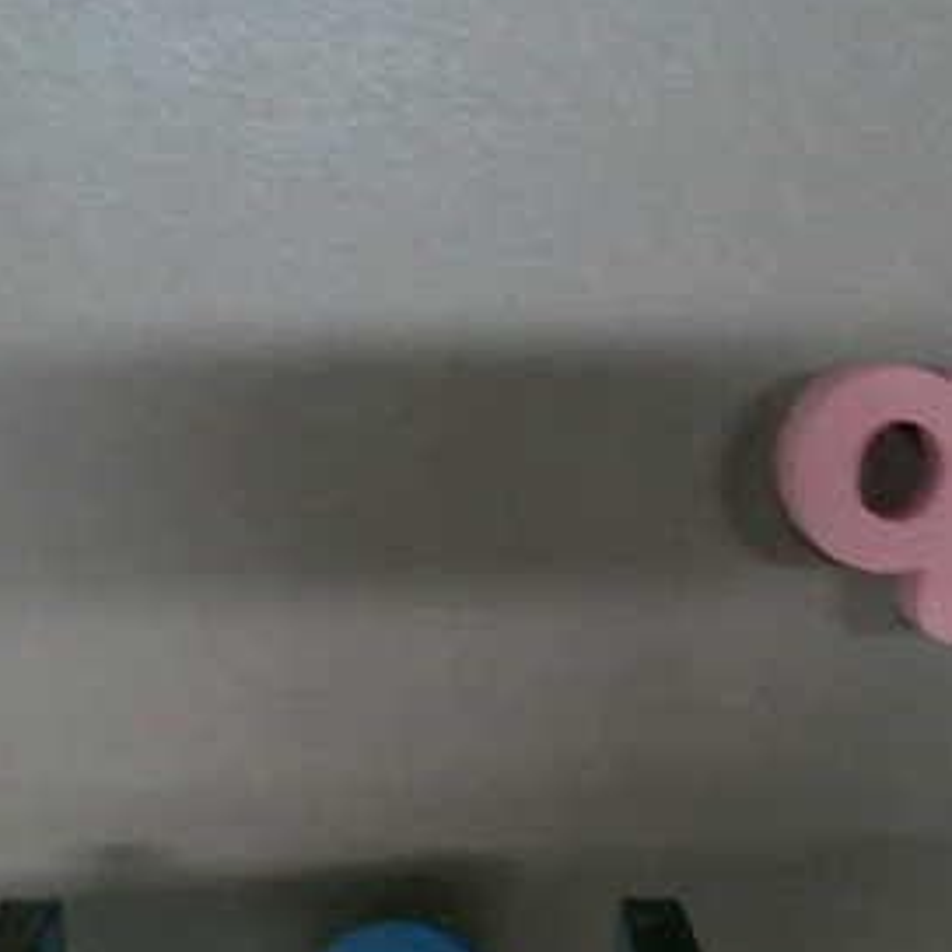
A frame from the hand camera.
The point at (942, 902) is 0.0 in above the work surface.
